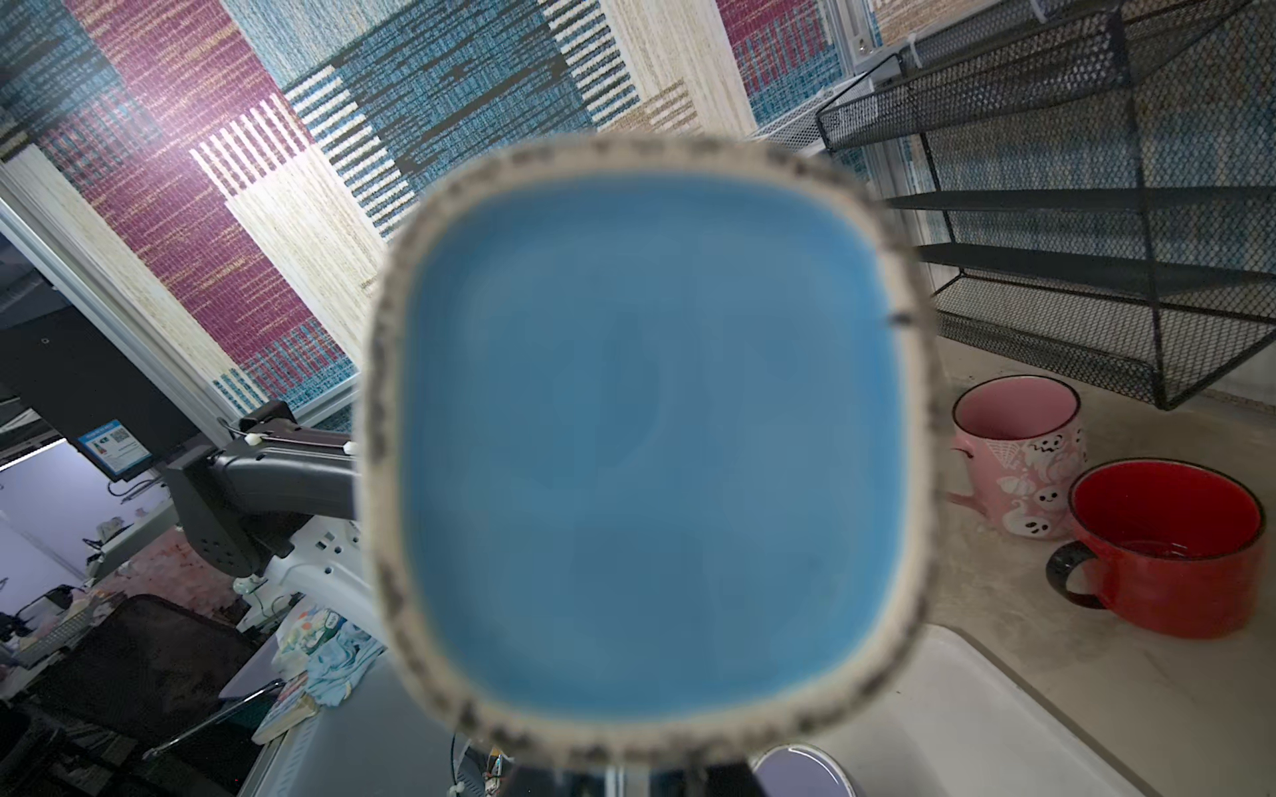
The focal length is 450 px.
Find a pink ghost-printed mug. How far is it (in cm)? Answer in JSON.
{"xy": [1017, 416], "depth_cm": 42.8}
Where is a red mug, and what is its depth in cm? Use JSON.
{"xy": [1154, 560], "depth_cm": 28.9}
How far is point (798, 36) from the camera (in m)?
0.623
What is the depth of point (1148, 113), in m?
0.388
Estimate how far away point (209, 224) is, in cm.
58.0
